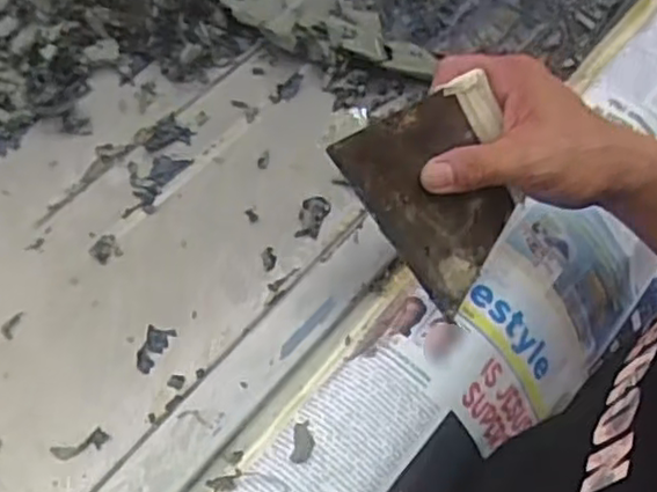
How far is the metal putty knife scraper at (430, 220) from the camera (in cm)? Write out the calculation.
Opposite edges: (330, 144), (452, 320)
True span: about 12.3 cm
Apparent span = sqrt((452 - 330)^2 + (320 - 144)^2) = 214 px
Focal length: about 790 px
Distance = focal length * true span / apparent span = 790 * 12.3 / 214 = 45.4 cm
